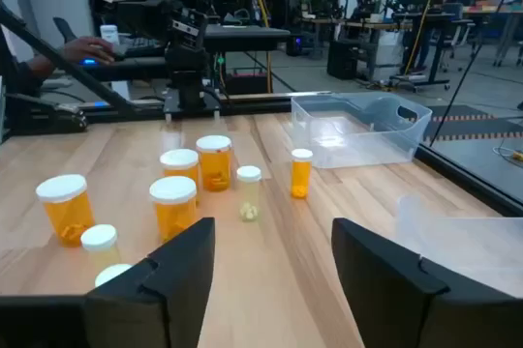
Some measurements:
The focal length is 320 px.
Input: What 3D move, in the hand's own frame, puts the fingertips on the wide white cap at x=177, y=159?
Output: 3.7 in to the left; 2.2 in down; 10.0 in forward
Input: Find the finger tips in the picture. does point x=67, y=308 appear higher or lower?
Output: lower
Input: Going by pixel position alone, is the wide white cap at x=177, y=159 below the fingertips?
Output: no
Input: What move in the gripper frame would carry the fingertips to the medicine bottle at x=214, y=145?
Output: 2.2 in to the left; 2.0 in down; 11.8 in forward
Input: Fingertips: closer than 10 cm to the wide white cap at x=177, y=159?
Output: no
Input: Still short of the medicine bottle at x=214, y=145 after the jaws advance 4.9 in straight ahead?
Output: yes
